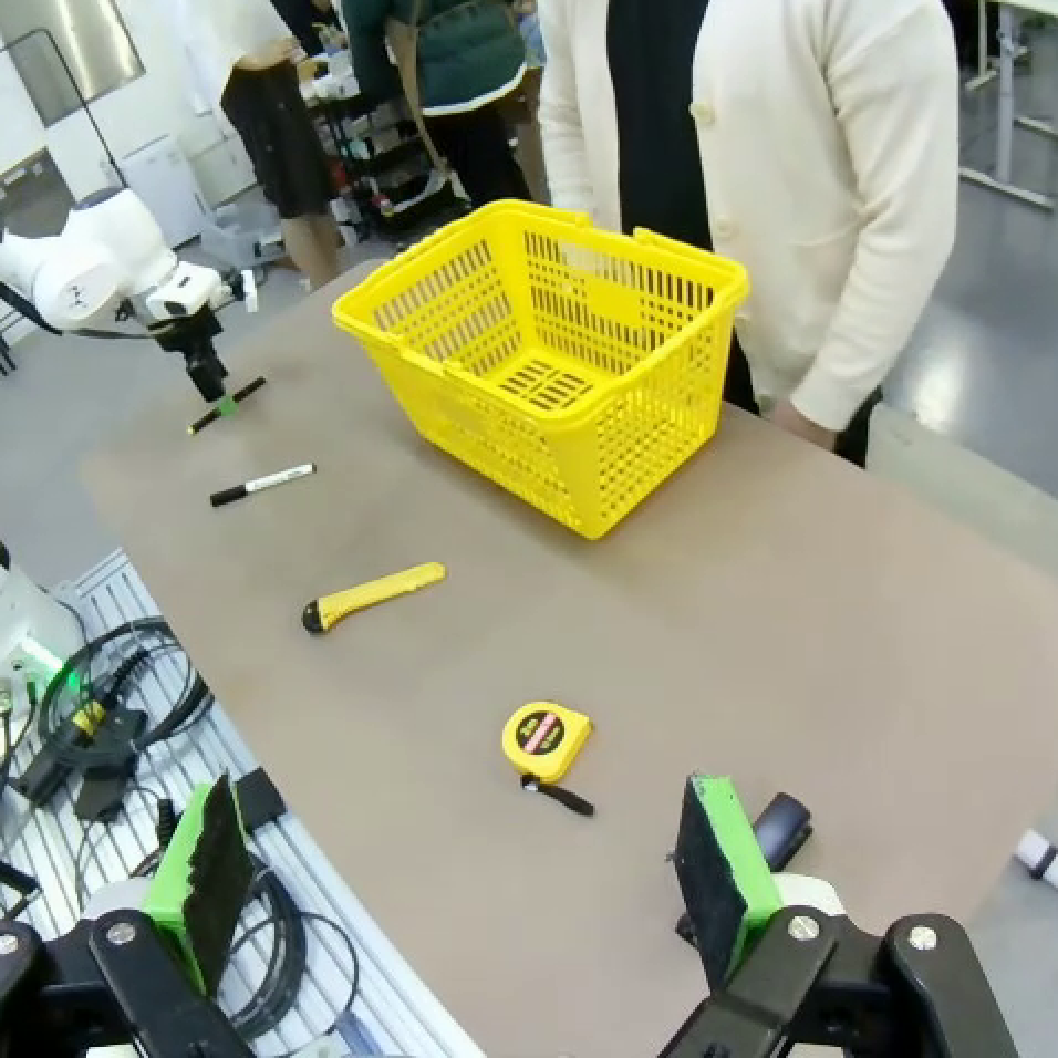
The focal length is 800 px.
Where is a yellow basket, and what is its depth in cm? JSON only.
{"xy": [543, 350], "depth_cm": 93.7}
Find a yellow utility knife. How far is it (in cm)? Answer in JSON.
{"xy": [372, 598], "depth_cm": 76.4}
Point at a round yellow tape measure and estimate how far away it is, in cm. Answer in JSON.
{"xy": [543, 740], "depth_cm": 60.3}
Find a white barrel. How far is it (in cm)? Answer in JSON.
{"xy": [260, 488], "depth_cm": 93.8}
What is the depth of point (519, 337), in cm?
93.8
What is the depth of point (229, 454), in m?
1.01
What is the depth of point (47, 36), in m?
3.19
